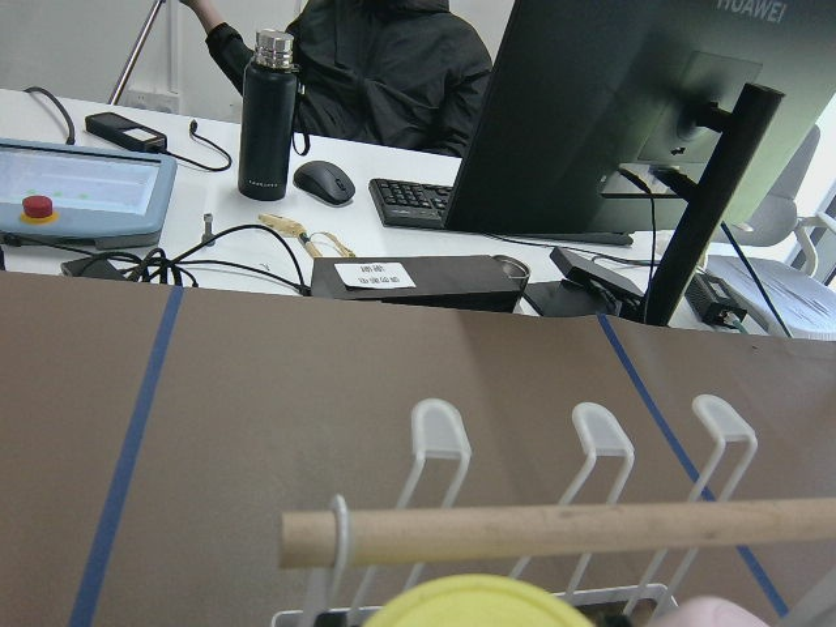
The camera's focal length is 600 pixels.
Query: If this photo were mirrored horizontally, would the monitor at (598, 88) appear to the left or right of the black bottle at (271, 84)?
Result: left
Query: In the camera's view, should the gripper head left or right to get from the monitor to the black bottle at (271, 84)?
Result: left
